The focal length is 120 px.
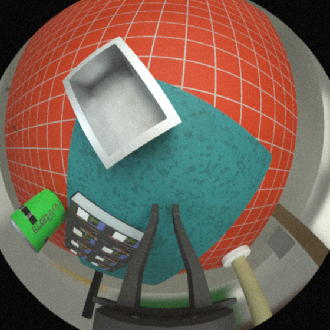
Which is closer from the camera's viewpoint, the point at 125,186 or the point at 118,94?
the point at 118,94

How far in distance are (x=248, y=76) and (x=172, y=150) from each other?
0.161 meters

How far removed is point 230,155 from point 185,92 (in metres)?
0.095

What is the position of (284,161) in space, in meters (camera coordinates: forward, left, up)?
(0.142, -0.242, 0.007)

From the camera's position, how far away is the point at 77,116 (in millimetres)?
70

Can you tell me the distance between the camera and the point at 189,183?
0.141 metres

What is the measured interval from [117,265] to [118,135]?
0.886 feet

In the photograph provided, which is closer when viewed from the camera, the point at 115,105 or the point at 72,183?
the point at 115,105

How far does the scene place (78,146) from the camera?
121mm

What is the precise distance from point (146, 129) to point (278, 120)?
0.218 m

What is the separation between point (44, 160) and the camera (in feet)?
0.403

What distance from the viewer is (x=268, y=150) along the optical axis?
0.438ft

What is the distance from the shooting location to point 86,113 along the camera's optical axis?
75 millimetres

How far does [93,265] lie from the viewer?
223 mm

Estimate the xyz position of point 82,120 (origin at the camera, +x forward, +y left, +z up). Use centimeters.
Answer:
(7.1, 6.6, 3.6)

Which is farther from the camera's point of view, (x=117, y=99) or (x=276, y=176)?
(x=276, y=176)

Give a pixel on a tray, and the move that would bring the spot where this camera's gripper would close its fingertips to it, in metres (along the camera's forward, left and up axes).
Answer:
(118, 101), offset (-0.032, 0.052, 0.126)

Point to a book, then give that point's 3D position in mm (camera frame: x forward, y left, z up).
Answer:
(99, 235), at (137, 103, -109)

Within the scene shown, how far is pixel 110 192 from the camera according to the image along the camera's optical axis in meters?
0.141
